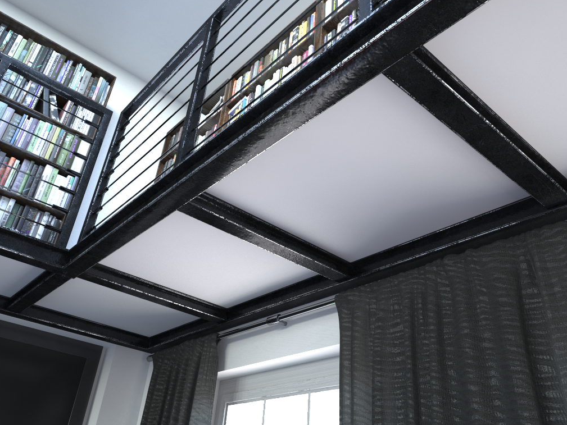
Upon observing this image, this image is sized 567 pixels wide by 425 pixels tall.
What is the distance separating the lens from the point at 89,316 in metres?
3.00

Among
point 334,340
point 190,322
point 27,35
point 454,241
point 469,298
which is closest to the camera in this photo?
point 469,298

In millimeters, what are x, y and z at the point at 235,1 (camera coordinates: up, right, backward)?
(847, -192, -1971)

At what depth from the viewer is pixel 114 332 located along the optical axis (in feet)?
10.4

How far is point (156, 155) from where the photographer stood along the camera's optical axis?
3915mm

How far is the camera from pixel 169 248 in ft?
6.94

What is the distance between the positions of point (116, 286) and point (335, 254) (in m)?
1.06

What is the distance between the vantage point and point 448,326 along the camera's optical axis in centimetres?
163

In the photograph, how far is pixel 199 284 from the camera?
2437 millimetres

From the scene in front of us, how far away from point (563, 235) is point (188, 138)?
3.99 ft

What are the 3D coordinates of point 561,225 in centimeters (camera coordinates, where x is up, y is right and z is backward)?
(-4, 81, -145)

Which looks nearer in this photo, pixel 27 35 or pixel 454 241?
pixel 454 241

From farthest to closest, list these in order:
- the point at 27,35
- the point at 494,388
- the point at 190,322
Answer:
the point at 27,35 → the point at 190,322 → the point at 494,388

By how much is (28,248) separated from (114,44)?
2.18 meters

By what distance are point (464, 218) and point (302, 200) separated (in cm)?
57

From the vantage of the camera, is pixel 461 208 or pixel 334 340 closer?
pixel 461 208

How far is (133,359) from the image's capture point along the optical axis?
10.6ft

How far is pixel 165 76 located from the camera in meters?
2.36

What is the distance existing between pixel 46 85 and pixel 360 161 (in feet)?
5.86

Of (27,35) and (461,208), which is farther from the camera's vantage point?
(27,35)

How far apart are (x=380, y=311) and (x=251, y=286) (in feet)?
2.52

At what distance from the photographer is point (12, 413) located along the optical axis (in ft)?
9.20

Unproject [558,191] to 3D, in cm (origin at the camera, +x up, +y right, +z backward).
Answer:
(6, 80, -144)
